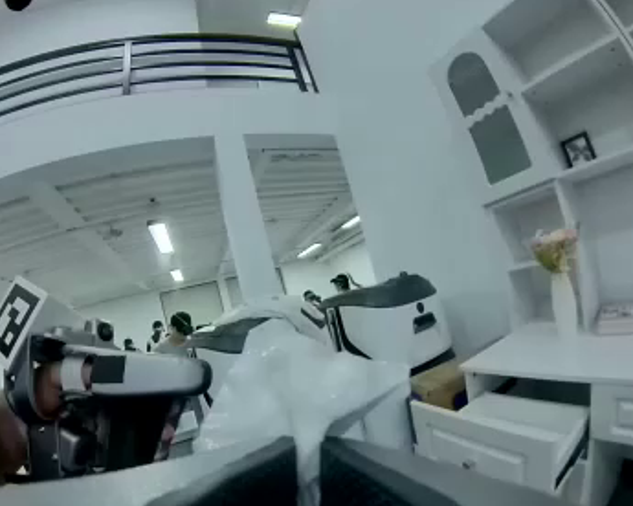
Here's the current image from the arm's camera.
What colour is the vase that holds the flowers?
The vase is white.
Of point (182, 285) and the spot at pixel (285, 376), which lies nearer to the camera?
the spot at pixel (285, 376)
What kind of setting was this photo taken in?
It was taken indoors, in a large room with pale walls and ceiling lights.
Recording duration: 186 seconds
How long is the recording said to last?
186 seconds
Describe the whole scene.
A gripper's dark jaws are at the bottom of the view, with a crumpled, whitish translucent material in front of them. On the right is a white desk with shelves, flowers, a framed picture and a drawer pulled open. On the left is another mechanical device with a black-and-white marker, and people can be seen in the background beneath a railed upper level.
